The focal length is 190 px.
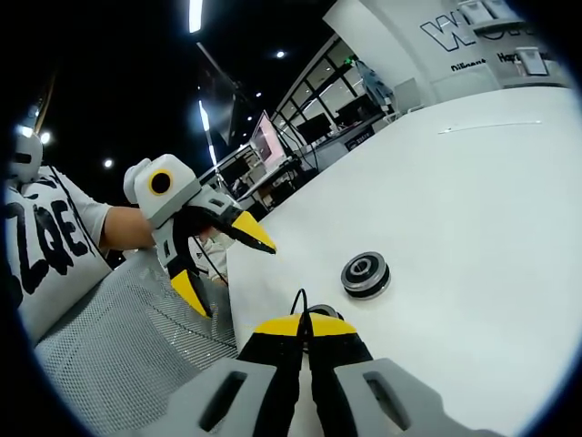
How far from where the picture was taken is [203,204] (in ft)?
0.645

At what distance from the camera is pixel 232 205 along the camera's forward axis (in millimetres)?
195

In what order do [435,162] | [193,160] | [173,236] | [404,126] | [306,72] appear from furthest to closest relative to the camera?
1. [193,160]
2. [306,72]
3. [404,126]
4. [435,162]
5. [173,236]

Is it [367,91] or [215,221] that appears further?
[367,91]

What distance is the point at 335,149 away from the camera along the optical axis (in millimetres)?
2110

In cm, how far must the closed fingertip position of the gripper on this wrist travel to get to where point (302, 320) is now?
2.6

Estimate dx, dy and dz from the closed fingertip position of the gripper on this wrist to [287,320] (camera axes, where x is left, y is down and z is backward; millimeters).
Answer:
(10, -10, 33)

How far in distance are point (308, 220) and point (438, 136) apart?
383mm

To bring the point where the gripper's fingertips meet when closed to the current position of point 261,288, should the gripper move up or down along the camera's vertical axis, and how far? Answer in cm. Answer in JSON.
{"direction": "down", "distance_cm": 3.6}

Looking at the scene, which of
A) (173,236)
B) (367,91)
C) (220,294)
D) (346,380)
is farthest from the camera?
(367,91)

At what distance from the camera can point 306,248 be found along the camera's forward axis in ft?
0.973

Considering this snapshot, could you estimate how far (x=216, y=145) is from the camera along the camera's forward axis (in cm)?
386.2

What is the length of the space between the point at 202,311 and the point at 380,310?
0.476 ft

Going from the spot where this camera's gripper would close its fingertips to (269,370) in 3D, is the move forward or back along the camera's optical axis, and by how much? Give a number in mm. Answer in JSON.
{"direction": "back", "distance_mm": 73}

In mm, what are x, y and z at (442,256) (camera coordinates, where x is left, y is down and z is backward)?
(-121, 28, -129)

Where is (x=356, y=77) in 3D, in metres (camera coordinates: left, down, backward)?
(-0.985, -2.548, -2.565)

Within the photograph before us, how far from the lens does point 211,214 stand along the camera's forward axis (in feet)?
0.620

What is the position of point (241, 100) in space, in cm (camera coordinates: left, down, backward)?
(21.8, -45.9, -59.2)

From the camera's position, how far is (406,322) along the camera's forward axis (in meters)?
0.107

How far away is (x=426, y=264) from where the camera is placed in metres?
0.135

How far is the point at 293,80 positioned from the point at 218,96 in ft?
12.131

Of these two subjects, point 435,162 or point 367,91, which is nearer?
point 435,162

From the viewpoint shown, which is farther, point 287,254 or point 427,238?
point 287,254

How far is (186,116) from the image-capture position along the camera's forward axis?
2.541 metres

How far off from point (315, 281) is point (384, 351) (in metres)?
0.124

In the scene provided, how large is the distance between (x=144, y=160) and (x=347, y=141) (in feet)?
7.083

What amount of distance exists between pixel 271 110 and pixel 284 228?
4.693 metres
